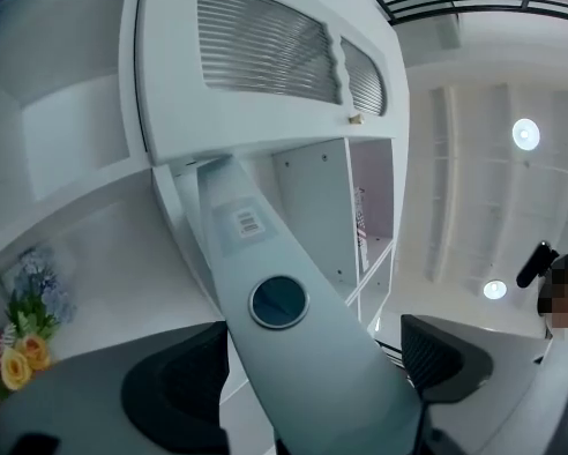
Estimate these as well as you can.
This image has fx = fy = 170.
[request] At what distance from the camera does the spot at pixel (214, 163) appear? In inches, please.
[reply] Roughly 7.3 inches.
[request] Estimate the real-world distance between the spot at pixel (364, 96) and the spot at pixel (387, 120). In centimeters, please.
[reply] Somewhere around 14.5 centimeters.
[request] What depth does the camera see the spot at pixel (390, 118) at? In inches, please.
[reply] It's about 18.1 inches away.
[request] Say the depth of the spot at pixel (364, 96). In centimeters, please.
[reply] I'd say 36.0 centimeters.
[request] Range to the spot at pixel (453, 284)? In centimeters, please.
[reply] Around 362.5 centimeters.
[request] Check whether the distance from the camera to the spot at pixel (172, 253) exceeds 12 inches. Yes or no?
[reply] Yes
